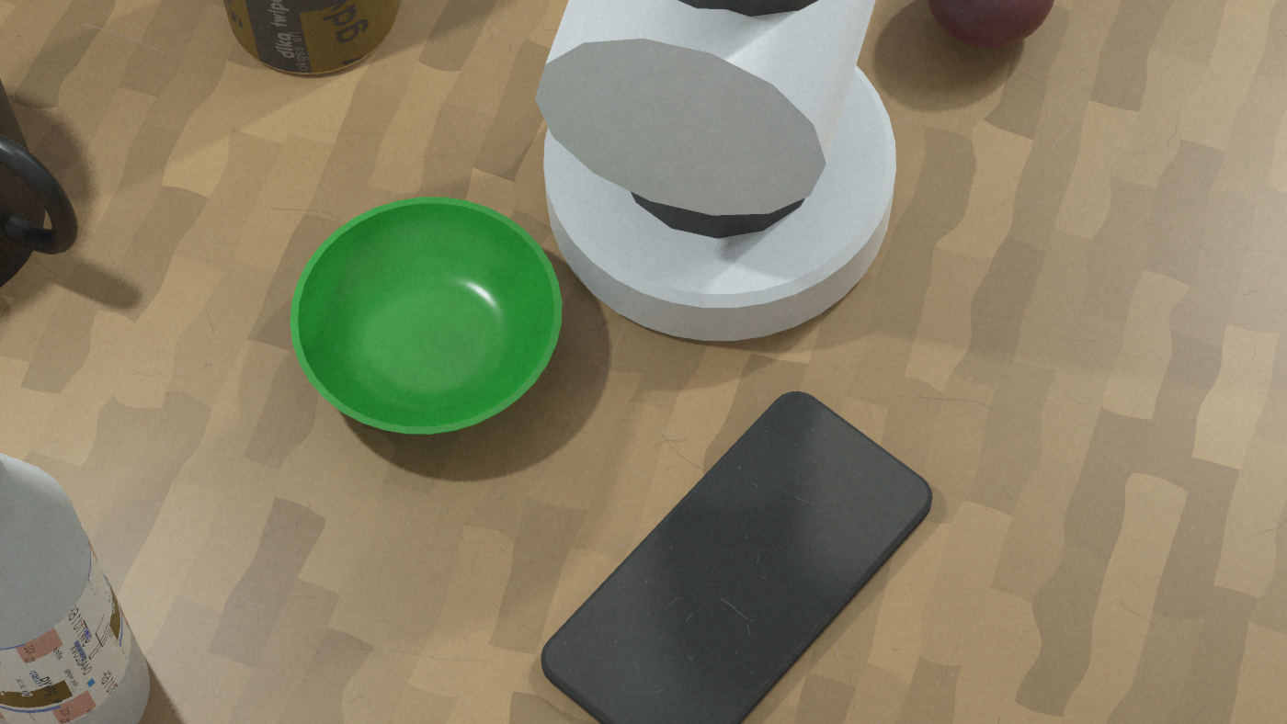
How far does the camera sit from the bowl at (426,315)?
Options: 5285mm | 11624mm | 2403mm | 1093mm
1093mm
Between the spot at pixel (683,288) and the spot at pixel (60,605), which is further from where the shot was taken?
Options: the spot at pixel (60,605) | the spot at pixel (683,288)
the spot at pixel (683,288)
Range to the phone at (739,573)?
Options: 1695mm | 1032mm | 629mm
1032mm
